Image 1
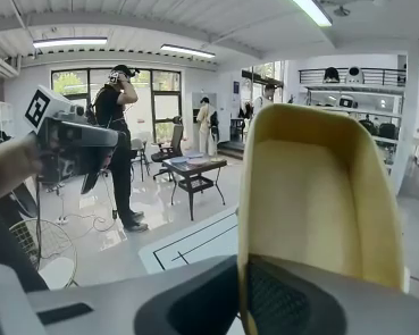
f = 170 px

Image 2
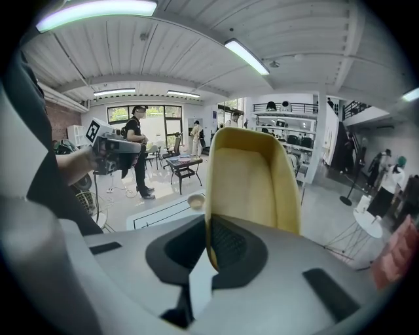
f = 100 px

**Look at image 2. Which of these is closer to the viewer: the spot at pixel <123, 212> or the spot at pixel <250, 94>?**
the spot at pixel <123, 212>

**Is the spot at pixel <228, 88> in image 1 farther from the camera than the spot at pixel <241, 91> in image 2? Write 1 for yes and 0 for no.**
1

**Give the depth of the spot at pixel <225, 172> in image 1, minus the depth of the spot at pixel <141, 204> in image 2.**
6.5 ft

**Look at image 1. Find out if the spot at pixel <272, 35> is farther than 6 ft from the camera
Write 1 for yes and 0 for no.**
1

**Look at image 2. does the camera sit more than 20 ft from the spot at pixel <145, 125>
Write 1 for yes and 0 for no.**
0

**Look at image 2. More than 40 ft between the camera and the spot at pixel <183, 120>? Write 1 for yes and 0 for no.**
0

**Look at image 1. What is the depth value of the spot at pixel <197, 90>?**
16.5 ft

